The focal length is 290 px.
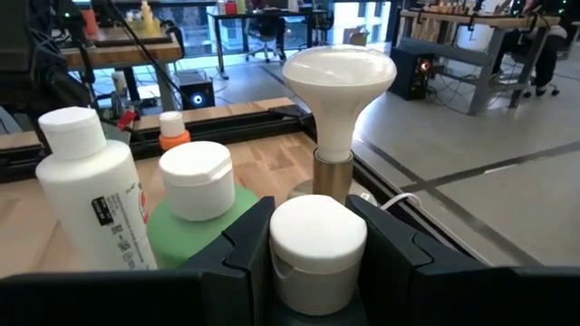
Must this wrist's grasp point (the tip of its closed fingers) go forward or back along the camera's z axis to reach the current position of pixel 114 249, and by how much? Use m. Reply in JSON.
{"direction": "forward", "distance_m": 0.076}

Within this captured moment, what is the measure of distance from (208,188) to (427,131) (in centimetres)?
270.3

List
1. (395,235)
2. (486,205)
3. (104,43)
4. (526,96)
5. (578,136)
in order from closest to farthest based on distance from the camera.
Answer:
1. (395,235)
2. (104,43)
3. (486,205)
4. (578,136)
5. (526,96)

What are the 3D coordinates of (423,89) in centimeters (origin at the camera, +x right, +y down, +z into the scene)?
(143.4, -75.1, 310.9)

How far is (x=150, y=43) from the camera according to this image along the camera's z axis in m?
1.33

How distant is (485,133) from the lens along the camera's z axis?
8.089 ft

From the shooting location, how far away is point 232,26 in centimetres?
434.5

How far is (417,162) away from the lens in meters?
2.07

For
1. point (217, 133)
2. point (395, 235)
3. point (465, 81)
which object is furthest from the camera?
point (465, 81)

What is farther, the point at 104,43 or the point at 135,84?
the point at 135,84

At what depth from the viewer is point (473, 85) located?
3.02 m

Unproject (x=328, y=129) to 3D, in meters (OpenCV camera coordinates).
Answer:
(0.036, -0.028, 0.263)

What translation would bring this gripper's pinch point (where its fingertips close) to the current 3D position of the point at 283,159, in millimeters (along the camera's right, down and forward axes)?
(-18, -19, 331)

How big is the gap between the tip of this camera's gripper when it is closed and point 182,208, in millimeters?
52

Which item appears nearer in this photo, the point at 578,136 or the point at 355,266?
the point at 355,266

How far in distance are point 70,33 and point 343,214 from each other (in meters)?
1.58

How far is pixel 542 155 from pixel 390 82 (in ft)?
8.58

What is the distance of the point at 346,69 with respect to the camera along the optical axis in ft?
0.75

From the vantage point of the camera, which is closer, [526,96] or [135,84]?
[135,84]

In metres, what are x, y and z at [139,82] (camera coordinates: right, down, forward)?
(-1.494, -0.772, 2.933)

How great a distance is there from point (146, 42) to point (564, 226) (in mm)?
2262

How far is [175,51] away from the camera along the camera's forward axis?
4.254 ft

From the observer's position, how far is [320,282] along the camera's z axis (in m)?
0.07

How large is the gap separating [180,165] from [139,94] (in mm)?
2910

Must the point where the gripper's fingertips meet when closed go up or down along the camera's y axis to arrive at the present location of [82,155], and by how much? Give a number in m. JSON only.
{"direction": "up", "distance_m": 0.021}

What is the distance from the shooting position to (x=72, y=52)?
1.15 metres

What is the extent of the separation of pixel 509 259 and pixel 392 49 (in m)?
2.51
